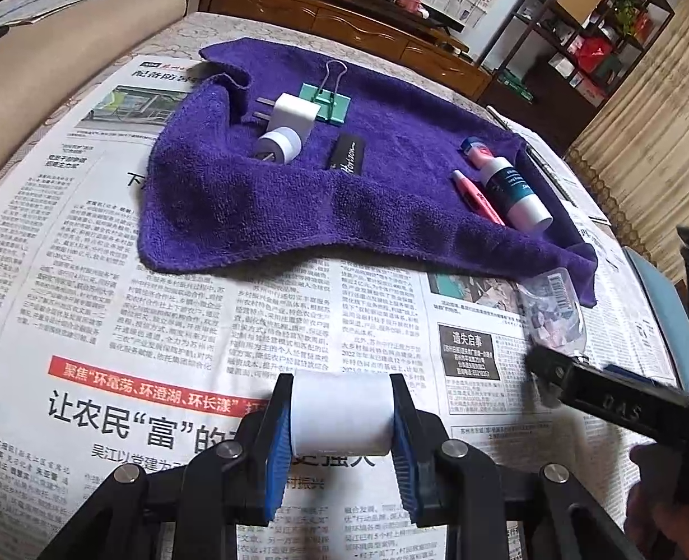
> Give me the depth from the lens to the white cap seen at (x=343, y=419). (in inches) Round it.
Its depth is about 4 in.
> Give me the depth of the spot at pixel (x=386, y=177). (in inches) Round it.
Its depth is about 9 in.
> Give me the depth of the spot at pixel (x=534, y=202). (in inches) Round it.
Its depth is about 10 in.
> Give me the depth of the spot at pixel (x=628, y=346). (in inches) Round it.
Its depth is about 11 in.
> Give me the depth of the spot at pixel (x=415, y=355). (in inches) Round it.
Its depth is about 6 in.
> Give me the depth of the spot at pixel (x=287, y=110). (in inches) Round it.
Its depth is about 8 in.
